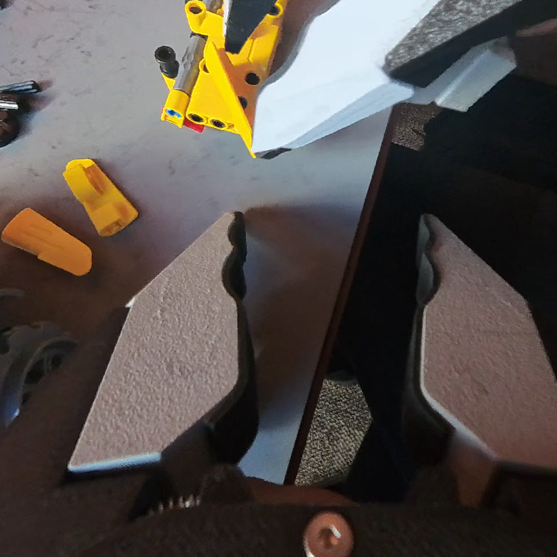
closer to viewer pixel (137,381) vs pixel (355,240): pixel (137,381)
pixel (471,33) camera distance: 2.5 inches
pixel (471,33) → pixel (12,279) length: 6.8 inches
